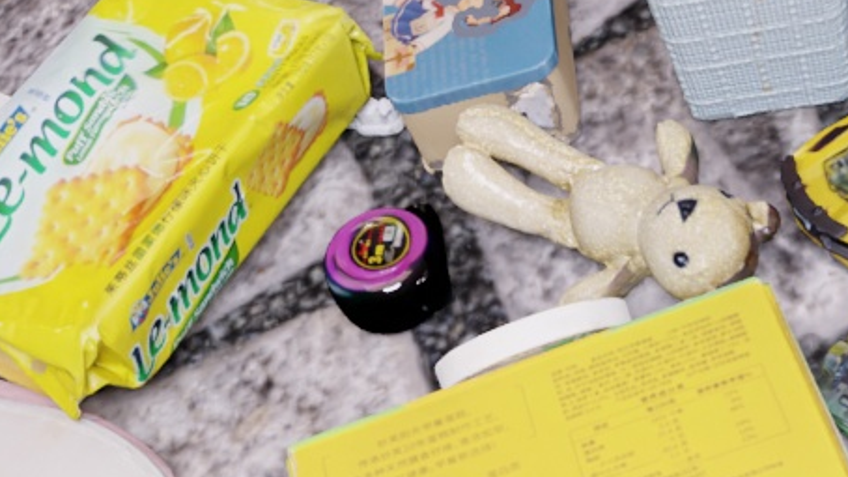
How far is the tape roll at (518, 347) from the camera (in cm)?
72.5
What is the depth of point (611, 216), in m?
0.73
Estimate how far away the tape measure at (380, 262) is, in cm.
80.0
